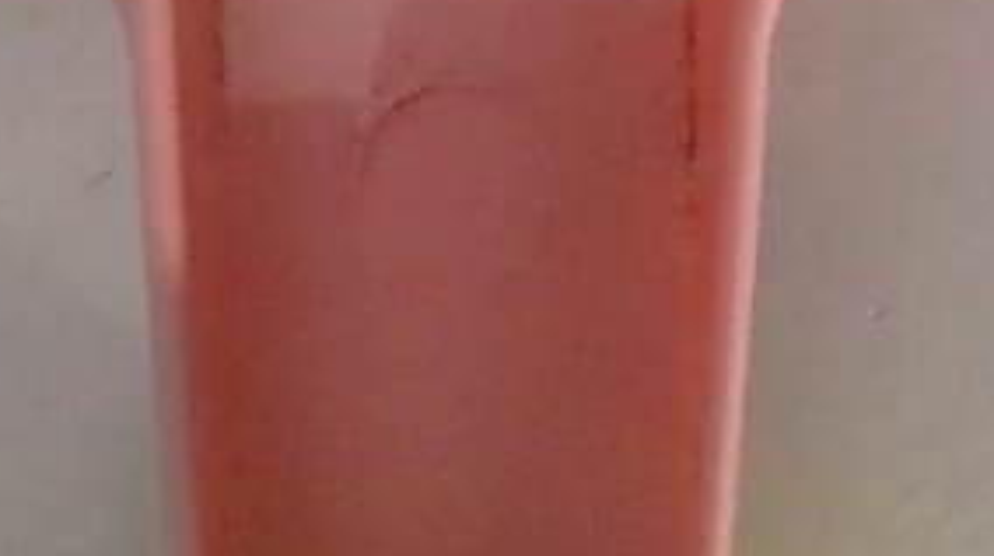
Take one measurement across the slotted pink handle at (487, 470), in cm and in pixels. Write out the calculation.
Physical span ≈ 2.6 cm
Opposite edges: (187, 470), (729, 470)
Apparent span = 729 − 187 = 542 px
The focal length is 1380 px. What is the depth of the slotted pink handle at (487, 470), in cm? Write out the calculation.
Depth = focal length × physical span ÷ apparent span = 1380 × 2.6 ÷ 542 = 6.6 cm
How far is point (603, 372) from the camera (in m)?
0.068
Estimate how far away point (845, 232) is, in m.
0.091
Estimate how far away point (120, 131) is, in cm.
9.2
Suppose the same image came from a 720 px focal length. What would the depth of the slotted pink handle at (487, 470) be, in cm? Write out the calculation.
Depth = focal length × physical span ÷ apparent span = 720 × 2.6 ÷ 542 = 3.5 cm
